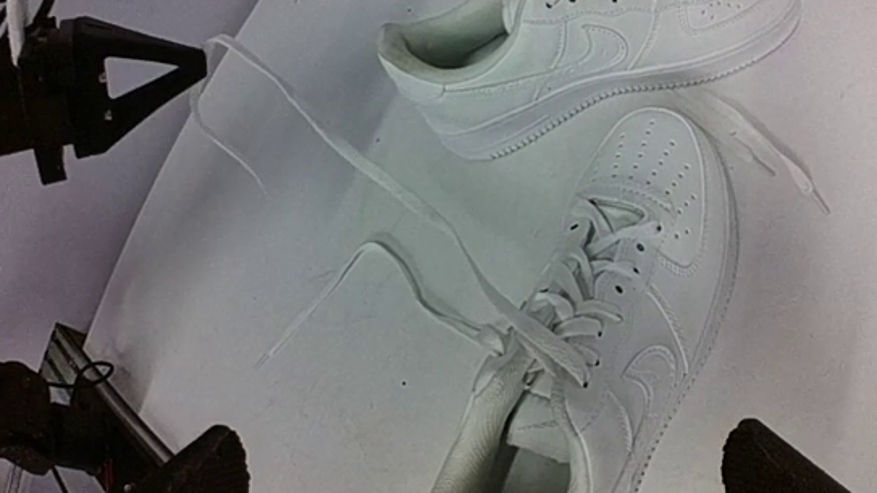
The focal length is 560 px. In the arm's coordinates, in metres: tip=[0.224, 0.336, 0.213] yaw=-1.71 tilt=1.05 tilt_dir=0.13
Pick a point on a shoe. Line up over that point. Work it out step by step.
Shoe: pixel (556, 39)
Spot straight below the gripper: (642, 460)
Error right in the picture ≈ -0.015 m
Error up in the picture ≈ 0.225 m
Picture right, in the arm's axes = (cos(yaw), sin(yaw)) = (cos(-1.71), sin(-1.71)) = (-0.139, -0.990)
Picture up, in the arm's axes = (-sin(yaw), cos(yaw)) = (0.990, -0.139)
Move = error right · picture right + error up · picture up = -0.015 · (-0.139, -0.990) + 0.225 · (0.990, -0.139) = (0.225, -0.016) m
Target = tip + move = (0.224, 0.336) + (0.225, -0.016) = (0.449, 0.320) m
Length of the move = √(0.225² + (-0.016)²) = 0.226 m
Lined up before moving (within 0.02 m)? 0.226 ≥ 0.02, so no
